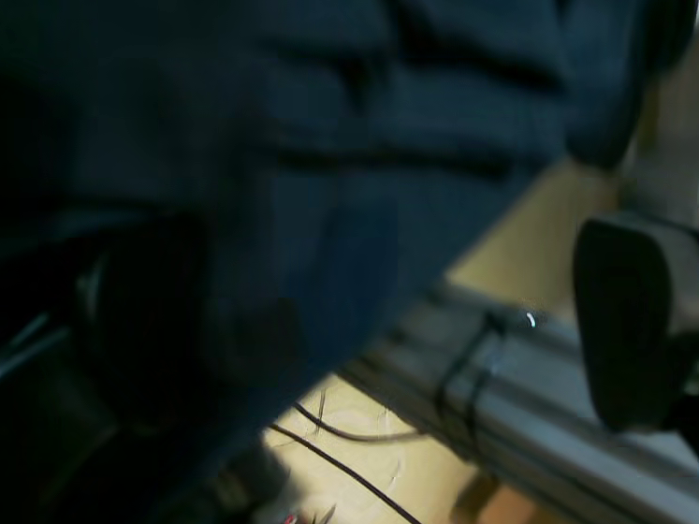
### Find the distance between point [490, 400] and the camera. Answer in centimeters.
21 centimeters.

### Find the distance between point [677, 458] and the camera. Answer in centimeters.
16 centimeters.

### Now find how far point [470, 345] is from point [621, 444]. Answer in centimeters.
8 centimeters.

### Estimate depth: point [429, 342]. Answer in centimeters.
24 centimeters.

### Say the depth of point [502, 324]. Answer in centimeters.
23 centimeters.

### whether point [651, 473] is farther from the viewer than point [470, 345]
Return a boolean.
False

